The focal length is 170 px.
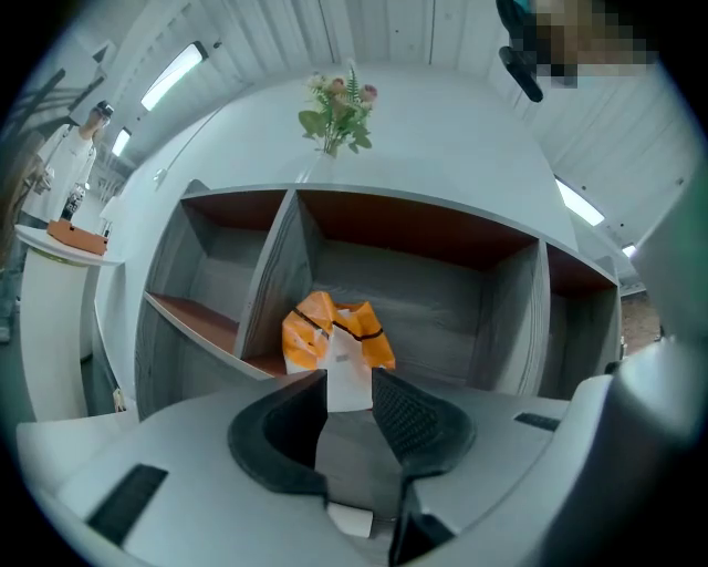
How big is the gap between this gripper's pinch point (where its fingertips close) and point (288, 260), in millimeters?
162

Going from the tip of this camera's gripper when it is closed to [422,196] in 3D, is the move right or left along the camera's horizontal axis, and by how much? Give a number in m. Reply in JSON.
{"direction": "right", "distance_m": 0.067}

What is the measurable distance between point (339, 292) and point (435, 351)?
0.19m

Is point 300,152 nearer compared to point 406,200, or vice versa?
point 406,200

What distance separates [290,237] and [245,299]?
0.636ft

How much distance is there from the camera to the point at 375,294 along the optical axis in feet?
0.92

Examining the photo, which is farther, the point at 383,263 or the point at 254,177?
the point at 254,177

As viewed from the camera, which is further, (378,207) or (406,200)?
(378,207)

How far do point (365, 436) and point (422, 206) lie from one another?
1.193 feet

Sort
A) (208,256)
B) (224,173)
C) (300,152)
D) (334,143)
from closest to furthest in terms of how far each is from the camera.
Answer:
(334,143)
(208,256)
(300,152)
(224,173)

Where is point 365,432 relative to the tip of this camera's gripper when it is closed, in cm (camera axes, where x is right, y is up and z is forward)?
(1.0, -20.2, 12.5)

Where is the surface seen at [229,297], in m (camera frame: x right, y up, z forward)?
(-0.268, -0.025, 0.307)

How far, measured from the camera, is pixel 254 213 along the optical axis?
258 millimetres

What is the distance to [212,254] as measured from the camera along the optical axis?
1.108 feet

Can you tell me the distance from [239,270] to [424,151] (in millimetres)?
530

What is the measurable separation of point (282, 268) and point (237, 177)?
50.3cm

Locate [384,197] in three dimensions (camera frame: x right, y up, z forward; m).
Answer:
(0.032, 0.098, 0.171)

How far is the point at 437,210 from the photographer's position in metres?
0.17

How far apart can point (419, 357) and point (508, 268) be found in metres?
0.19

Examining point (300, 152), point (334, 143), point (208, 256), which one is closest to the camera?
point (334, 143)

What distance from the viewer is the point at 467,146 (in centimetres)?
33.7

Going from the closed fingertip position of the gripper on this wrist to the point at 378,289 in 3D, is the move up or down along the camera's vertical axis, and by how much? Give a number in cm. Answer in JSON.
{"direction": "up", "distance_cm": 4.7}

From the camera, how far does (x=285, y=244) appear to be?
0.20 m

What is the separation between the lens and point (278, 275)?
0.19 meters

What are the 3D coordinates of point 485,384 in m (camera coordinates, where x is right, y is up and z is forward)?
(0.185, -0.141, 0.181)

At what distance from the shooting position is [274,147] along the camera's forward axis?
438 mm

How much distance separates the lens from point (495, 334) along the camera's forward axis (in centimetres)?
19.4
